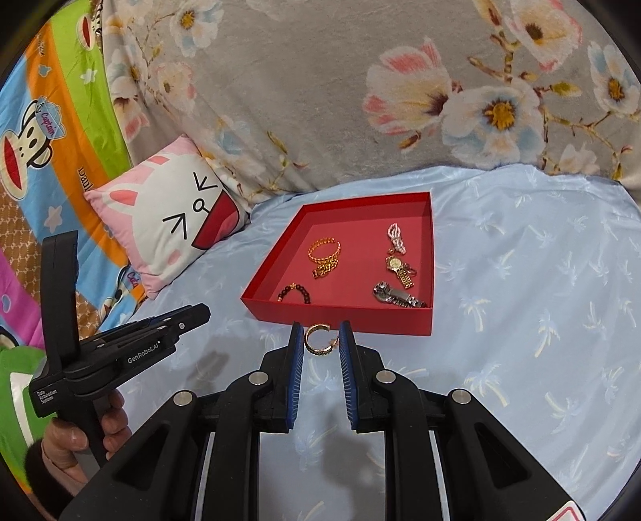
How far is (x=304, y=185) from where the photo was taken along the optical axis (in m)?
0.60

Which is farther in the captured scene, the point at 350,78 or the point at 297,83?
the point at 297,83

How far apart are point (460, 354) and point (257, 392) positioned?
0.735 ft

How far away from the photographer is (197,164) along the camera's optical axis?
0.59 metres

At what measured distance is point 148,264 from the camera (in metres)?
0.50

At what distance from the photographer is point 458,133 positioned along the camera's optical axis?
36.8 cm

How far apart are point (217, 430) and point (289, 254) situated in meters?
0.39

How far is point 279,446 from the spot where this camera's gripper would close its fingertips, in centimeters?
16.3

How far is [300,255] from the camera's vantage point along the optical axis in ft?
1.43

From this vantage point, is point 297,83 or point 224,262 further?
point 224,262

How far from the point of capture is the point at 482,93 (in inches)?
10.97

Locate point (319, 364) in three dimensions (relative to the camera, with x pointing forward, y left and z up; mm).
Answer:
(266, 2, -107)

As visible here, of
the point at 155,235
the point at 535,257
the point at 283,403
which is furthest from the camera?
the point at 155,235

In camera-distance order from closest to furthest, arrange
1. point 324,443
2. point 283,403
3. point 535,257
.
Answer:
point 283,403 → point 324,443 → point 535,257

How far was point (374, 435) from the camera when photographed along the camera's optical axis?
7.33 inches

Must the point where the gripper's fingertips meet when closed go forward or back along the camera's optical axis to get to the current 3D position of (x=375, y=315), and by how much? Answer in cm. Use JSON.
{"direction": "forward", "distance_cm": 11.9}

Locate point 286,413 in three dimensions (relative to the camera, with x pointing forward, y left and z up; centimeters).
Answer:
(6.4, 1.0, -4.2)

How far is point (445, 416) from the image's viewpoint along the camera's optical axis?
0.197 feet

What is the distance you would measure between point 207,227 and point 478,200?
1.999 feet

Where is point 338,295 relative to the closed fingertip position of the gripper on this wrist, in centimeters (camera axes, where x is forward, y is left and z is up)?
(21.0, -2.2, 0.1)

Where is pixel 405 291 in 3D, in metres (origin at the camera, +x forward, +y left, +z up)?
(0.304, -0.107, -0.028)

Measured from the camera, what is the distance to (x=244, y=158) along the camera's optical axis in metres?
0.58

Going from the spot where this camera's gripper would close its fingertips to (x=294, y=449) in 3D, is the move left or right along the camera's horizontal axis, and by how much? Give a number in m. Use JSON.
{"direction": "left", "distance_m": 0.027}

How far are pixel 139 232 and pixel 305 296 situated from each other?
1.475 ft

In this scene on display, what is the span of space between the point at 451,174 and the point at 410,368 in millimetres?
395

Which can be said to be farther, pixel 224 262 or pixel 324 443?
pixel 224 262

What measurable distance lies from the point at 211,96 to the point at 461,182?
56.9 centimetres
